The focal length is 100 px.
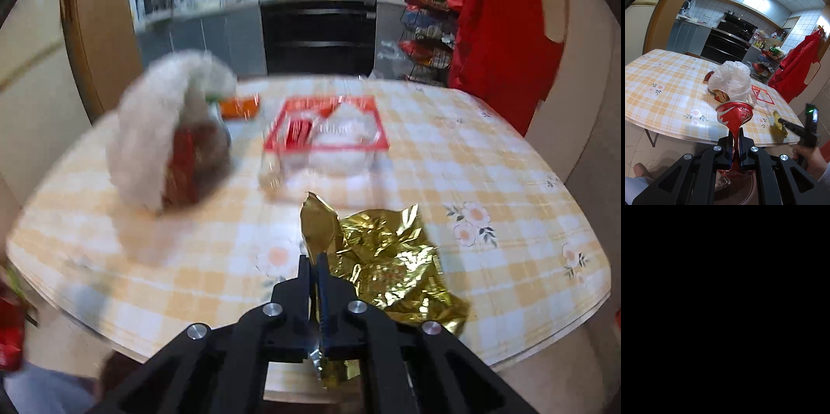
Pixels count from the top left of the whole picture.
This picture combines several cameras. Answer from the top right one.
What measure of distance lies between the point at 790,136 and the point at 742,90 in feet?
1.14

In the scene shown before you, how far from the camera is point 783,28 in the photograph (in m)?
1.48

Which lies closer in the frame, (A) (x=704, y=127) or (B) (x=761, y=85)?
(A) (x=704, y=127)

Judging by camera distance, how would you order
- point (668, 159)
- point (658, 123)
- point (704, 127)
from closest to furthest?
1. point (658, 123)
2. point (704, 127)
3. point (668, 159)

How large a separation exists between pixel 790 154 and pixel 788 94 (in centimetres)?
79.8

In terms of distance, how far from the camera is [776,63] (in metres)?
1.39

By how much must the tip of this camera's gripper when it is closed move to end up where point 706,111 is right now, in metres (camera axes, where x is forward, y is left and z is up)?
(0.177, 0.078, 0.009)

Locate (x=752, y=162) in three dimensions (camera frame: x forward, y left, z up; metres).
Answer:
(0.065, -0.020, -0.048)

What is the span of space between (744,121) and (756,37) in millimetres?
2621

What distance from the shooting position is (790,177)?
1.50 inches

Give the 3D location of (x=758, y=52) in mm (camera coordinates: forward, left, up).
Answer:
(1807, -637, 1093)

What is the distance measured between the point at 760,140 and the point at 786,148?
106.6 cm

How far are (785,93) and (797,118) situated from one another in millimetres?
309

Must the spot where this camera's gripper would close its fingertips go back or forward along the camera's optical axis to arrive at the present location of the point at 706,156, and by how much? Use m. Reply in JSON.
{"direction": "back", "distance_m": 0.061}

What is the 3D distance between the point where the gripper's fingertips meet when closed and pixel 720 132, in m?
0.15

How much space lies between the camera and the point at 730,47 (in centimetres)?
183.3

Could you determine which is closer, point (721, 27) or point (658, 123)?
point (658, 123)

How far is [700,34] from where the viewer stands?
162.0 centimetres

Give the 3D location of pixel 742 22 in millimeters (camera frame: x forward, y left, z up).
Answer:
(1767, -318, 1968)

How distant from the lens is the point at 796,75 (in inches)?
28.04

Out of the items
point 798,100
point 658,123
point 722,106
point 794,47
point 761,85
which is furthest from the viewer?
point 794,47

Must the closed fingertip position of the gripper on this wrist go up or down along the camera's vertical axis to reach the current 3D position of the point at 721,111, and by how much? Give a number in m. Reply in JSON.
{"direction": "up", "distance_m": 0.027}

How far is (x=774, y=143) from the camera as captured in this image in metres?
0.32

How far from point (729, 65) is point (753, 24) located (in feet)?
8.15

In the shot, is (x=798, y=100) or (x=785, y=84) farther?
(x=798, y=100)

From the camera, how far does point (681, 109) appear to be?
0.27 meters

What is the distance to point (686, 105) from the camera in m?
0.29
